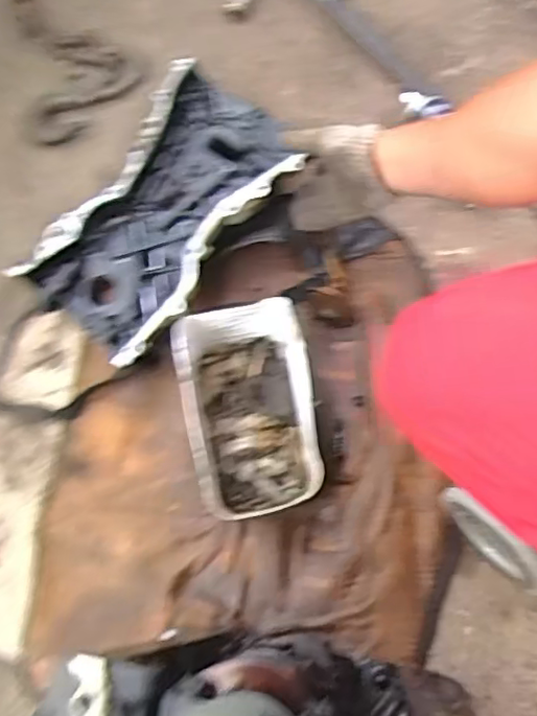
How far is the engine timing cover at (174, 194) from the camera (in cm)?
77.8
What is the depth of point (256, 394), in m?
0.633
